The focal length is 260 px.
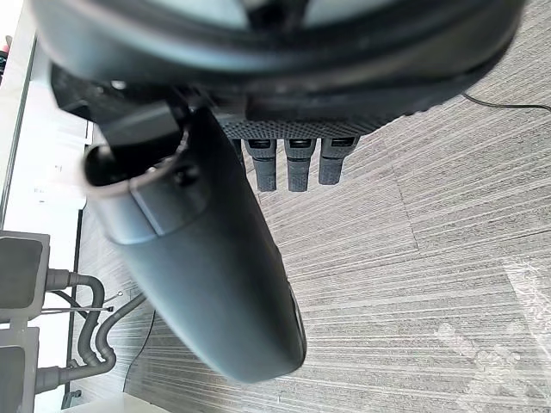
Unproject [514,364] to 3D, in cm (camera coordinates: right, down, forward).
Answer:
(42.5, 27.7, 45.8)

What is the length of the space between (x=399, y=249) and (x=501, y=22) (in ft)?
2.103

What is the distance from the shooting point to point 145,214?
0.148 feet

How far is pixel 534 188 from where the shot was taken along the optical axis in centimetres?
46.6

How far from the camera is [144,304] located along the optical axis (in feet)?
5.025

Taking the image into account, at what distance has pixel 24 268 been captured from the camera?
81.5cm

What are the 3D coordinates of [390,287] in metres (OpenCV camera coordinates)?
(0.267, 0.185, 0.625)

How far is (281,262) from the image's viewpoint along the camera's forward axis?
71mm

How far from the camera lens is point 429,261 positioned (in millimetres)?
575

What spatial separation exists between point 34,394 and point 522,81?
1489 millimetres

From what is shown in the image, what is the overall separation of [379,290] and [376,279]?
2.7 cm

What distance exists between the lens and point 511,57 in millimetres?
510

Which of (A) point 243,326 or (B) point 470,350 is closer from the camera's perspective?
(A) point 243,326

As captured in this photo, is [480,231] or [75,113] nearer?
[75,113]

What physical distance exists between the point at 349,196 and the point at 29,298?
1041 millimetres

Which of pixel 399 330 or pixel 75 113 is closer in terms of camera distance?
pixel 75 113

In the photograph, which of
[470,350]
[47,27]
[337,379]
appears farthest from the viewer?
[337,379]

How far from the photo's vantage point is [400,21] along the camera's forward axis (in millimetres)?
39

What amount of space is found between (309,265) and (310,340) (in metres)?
0.216

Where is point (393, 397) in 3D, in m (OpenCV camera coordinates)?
(0.260, 0.426, 0.593)

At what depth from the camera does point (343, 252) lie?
2.367 feet

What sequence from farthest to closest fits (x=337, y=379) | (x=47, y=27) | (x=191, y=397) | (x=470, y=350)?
(x=191, y=397) > (x=337, y=379) > (x=470, y=350) > (x=47, y=27)

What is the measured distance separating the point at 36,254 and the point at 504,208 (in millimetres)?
1295
